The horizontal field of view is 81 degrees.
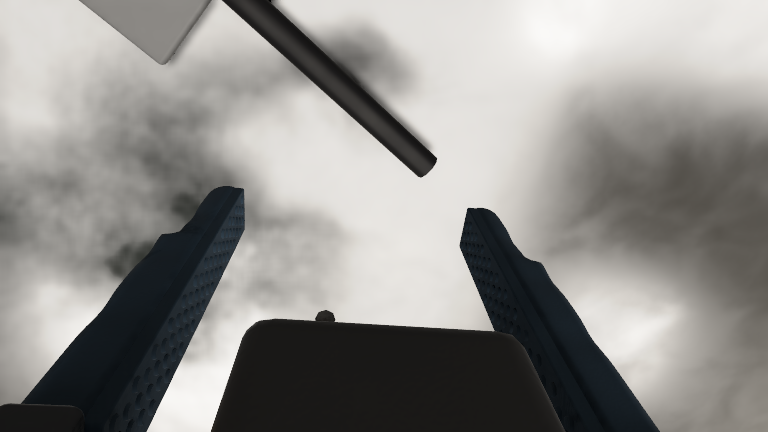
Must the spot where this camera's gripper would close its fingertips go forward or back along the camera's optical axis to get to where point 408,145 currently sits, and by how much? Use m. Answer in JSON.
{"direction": "forward", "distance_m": 0.124}

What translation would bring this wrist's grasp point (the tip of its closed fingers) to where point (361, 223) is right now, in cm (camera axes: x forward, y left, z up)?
(17.0, 0.7, -0.5)

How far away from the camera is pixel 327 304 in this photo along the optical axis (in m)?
0.37

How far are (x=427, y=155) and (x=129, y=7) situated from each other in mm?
196

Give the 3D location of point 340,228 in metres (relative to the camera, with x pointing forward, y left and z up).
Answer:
(0.339, 0.032, -0.009)

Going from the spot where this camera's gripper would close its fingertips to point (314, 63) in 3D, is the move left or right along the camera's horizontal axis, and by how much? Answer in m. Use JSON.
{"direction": "left", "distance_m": 0.031}

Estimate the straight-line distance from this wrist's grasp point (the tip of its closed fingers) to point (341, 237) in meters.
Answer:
0.18

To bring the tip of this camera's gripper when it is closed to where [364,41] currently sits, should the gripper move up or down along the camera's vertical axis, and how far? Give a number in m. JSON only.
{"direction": "up", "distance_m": 0.110}

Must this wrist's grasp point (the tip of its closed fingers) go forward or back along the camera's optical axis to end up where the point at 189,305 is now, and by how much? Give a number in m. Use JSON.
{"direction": "back", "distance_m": 0.059}

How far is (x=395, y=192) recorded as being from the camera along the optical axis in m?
0.33

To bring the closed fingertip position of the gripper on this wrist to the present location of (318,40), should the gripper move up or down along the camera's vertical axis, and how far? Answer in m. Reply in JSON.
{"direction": "up", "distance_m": 0.110}

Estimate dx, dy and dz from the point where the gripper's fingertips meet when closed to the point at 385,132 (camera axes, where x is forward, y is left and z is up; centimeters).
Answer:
(11.9, -1.1, 5.4)

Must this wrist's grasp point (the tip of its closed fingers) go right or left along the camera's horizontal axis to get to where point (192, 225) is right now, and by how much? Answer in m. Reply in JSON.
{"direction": "left", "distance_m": 0.045}

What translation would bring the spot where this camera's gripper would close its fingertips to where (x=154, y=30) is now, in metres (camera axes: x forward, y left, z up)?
(0.099, 0.125, 0.110)

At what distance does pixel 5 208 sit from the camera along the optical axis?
0.32 metres

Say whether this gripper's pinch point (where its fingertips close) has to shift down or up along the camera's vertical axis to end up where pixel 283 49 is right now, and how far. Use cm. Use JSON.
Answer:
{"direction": "up", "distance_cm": 9.8}

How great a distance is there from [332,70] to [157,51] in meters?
0.10

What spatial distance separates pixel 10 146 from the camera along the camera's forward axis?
299mm

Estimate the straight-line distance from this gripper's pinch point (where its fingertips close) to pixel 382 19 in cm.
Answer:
16.5
